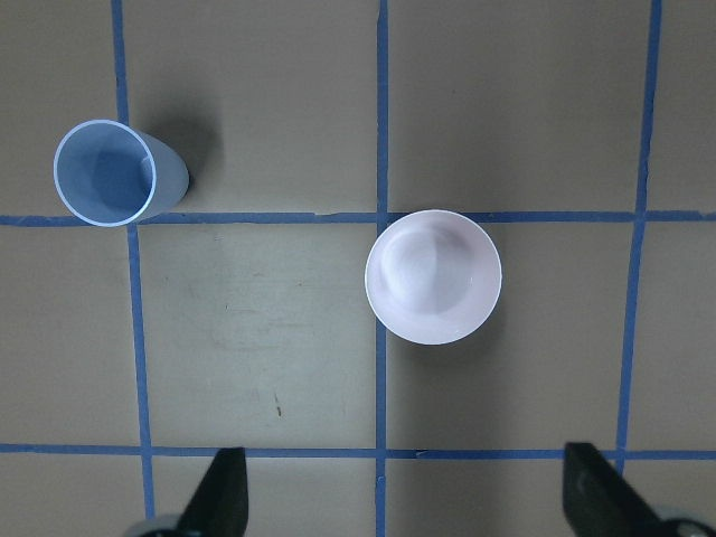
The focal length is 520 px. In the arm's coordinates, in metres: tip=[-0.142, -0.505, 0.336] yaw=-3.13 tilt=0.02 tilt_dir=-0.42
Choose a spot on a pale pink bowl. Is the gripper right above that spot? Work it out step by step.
Pale pink bowl: pixel (433, 276)
Going straight down, the gripper lands at: (384, 296)
Error right in the picture ≈ 0.046 m
Error up in the picture ≈ 0.016 m
Picture right, in the arm's axes = (cos(yaw), sin(yaw)) = (cos(-3.13), sin(-3.13)) = (-1.000, -0.012)
Picture up, in the arm's axes = (-sin(yaw), cos(yaw)) = (0.012, -1.000)
Move = error right · picture right + error up · picture up = 0.046 · (-1.000, -0.012) + 0.016 · (0.012, -1.000) = (-0.046, -0.017) m
Goal = tip + move = (-0.142, -0.505) + (-0.046, -0.017) = (-0.188, -0.522) m
Distance to move = √((-0.046)² + (-0.017)²) = 0.049 m
Lined up (within 0.02 m)? 0.049 ≥ 0.02, so no
